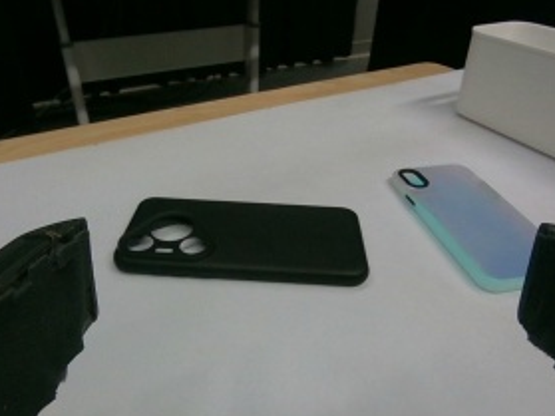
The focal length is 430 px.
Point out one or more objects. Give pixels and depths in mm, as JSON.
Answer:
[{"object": "black phone case", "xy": [243, 243], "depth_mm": 287}]

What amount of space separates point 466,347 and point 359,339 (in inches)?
2.35

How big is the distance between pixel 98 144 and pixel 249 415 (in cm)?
31.1

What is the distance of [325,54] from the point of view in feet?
8.55

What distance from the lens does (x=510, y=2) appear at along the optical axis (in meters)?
1.17

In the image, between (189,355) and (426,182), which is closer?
(189,355)

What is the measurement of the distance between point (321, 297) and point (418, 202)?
136mm

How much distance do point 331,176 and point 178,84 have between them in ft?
6.71

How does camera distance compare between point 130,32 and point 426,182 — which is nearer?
point 426,182

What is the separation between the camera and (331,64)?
8.638 ft

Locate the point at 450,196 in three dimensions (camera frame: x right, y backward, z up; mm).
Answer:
(140, -353, 10)

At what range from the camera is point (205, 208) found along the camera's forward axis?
12.47 inches

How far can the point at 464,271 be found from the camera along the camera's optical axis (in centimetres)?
29.1

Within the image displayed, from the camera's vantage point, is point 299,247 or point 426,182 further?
point 426,182

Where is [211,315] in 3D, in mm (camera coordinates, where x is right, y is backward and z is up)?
(-38, -248, -62)

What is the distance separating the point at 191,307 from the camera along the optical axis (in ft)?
0.83

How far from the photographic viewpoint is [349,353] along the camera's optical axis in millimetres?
231

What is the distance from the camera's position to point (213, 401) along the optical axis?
20.4 centimetres
